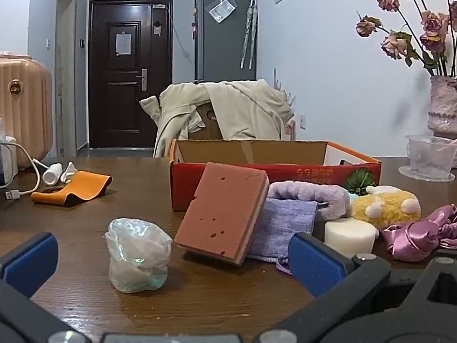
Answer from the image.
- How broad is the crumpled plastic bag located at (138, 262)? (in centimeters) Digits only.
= 5.4
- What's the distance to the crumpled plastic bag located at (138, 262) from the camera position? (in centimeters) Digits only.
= 28.8
